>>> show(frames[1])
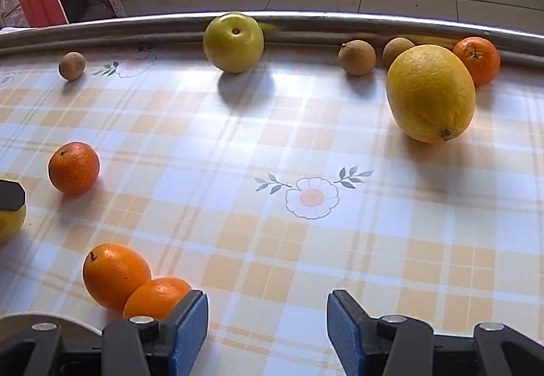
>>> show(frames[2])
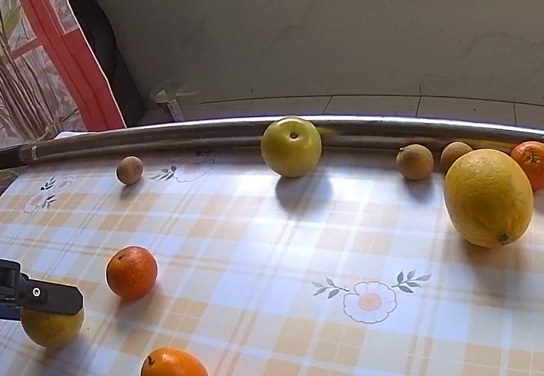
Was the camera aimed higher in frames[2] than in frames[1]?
yes

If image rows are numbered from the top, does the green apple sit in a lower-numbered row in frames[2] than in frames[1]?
no

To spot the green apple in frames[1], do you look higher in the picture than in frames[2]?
yes

